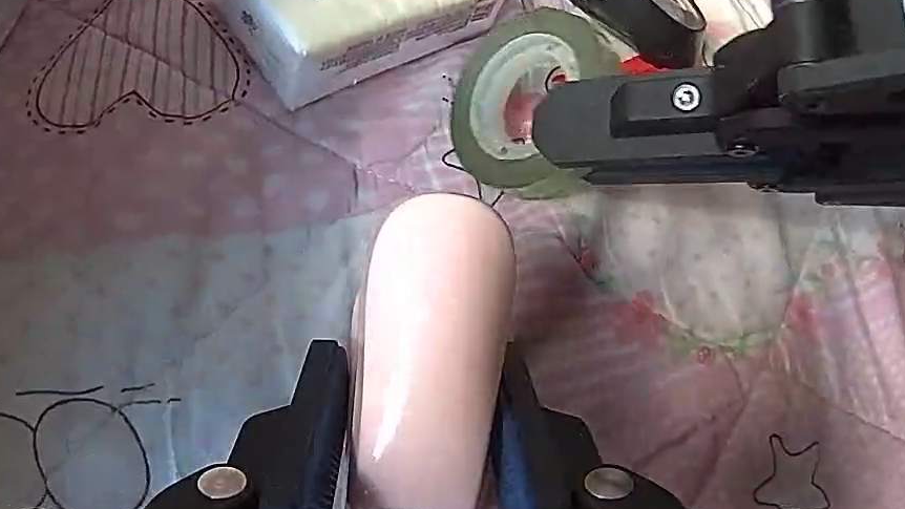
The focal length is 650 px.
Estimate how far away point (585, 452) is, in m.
0.088
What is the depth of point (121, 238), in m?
0.140
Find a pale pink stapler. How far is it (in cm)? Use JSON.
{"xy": [434, 308], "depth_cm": 9.1}
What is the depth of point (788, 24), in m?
0.080
